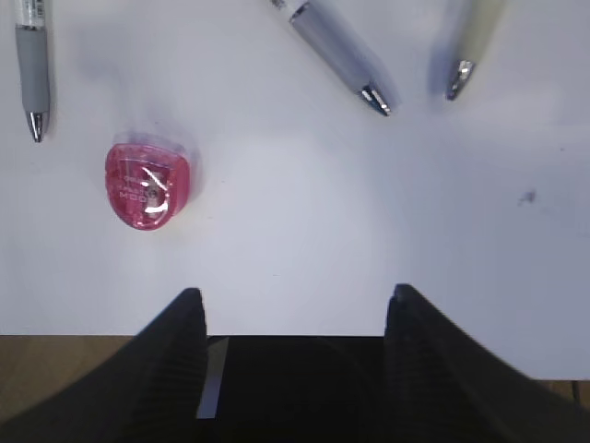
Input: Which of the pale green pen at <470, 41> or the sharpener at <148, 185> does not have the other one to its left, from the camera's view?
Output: the sharpener
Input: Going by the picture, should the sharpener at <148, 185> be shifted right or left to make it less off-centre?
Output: right
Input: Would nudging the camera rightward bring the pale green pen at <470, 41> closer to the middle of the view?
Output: yes
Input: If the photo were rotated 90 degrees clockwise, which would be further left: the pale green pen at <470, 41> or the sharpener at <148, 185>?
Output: the sharpener
